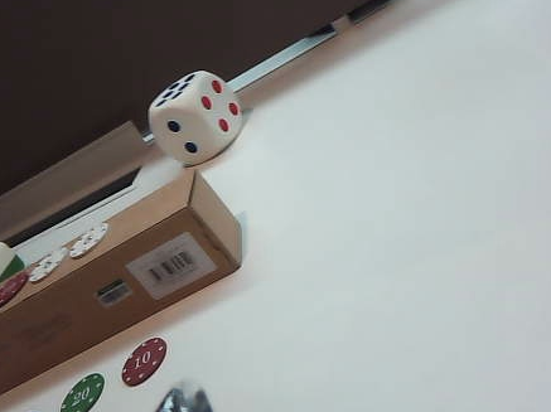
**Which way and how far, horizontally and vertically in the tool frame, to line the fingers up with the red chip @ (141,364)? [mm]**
Left by 66 mm, then down by 252 mm

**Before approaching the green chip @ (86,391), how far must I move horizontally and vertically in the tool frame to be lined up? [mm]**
Left by 110 mm, then down by 282 mm

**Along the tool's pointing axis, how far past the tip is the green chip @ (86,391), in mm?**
212 mm

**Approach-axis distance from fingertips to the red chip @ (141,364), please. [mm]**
212 mm

